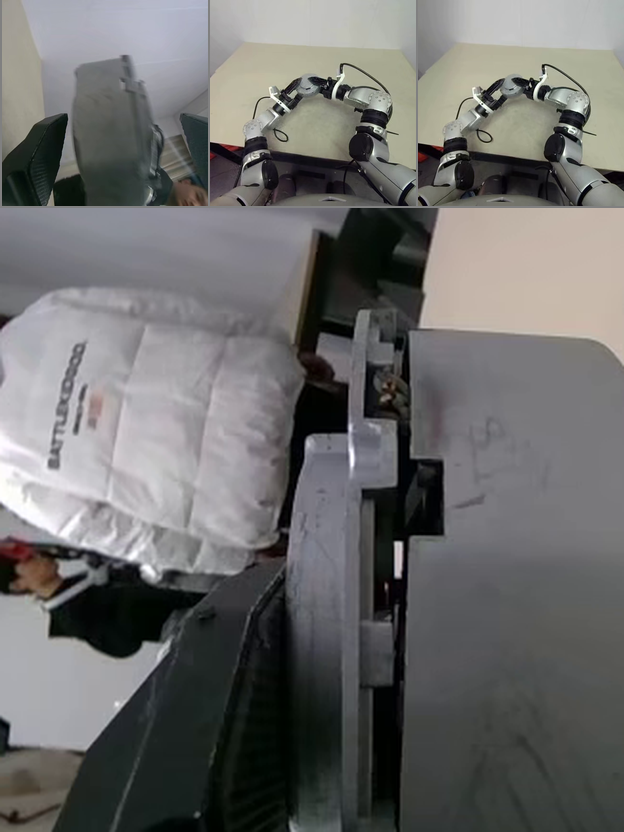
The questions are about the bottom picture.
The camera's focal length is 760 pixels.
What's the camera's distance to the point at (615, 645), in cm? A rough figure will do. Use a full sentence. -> The point at (615, 645) is at a depth of 7 cm.
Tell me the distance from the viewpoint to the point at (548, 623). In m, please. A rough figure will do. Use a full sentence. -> The camera sees the point at (548, 623) at a depth of 0.07 m.
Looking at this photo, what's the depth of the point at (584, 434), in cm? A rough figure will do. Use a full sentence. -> From the viewpoint of this photo, the point at (584, 434) is 8 cm away.
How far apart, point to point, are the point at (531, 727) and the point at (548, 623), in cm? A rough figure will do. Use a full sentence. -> Going straight from the point at (531, 727) to the point at (548, 623) covers 1 cm.
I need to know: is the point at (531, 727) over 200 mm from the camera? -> no
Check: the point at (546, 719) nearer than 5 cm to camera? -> no
